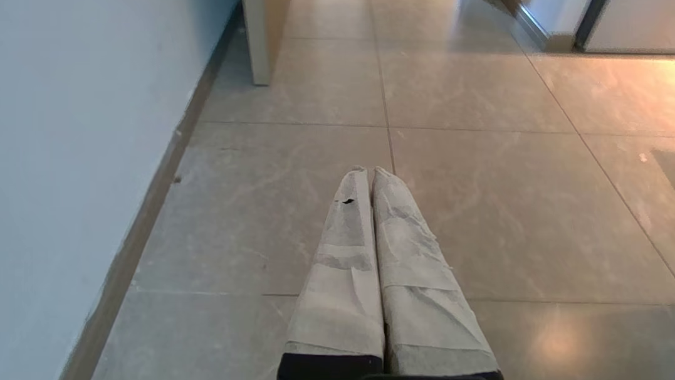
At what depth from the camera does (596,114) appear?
1404 millimetres

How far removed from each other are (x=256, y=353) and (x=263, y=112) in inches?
31.63

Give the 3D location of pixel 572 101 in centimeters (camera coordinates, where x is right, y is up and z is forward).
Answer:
(82.9, 31.0, 145.9)

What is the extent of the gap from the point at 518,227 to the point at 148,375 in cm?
87.9

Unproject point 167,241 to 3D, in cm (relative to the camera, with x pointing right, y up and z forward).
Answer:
(-39.6, -12.0, 93.2)

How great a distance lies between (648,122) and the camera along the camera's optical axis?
1.378 metres

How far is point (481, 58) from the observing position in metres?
1.663

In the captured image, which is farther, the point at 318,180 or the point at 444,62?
the point at 444,62

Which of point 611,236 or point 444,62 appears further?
point 444,62

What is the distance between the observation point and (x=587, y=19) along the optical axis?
1642mm

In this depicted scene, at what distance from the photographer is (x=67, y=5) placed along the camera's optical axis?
661 millimetres

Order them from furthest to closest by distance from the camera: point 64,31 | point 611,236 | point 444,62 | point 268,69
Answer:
1. point 444,62
2. point 268,69
3. point 611,236
4. point 64,31

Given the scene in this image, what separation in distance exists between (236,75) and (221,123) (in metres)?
0.297

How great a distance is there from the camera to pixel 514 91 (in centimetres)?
148.8

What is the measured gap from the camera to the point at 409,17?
1942mm

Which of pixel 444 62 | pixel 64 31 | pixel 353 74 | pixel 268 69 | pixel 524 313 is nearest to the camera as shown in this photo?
pixel 64 31

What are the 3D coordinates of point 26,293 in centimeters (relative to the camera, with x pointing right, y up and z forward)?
(-45.7, -15.2, 57.9)

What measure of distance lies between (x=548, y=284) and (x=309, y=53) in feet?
3.927

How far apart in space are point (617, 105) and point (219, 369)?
153.1 cm

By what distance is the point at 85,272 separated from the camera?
0.721 m

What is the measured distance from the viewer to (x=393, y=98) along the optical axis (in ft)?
4.667

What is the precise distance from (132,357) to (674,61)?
7.177 feet

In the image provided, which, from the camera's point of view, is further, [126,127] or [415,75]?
[415,75]
